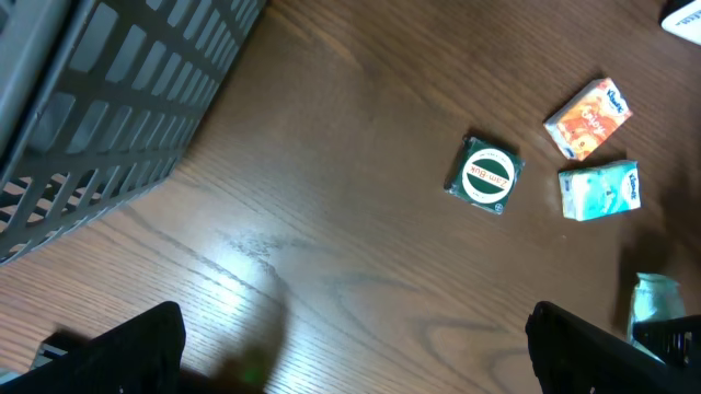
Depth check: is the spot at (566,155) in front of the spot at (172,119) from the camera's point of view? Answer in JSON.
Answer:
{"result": false}
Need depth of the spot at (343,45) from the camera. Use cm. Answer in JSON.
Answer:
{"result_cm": 36.0}
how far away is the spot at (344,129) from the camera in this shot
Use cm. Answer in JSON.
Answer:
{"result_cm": 37.0}
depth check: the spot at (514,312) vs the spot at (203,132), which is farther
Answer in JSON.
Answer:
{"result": "spot at (514,312)"}
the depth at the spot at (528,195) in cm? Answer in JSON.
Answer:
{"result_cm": 39.6}
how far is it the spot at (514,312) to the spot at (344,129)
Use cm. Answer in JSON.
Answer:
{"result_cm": 28.8}
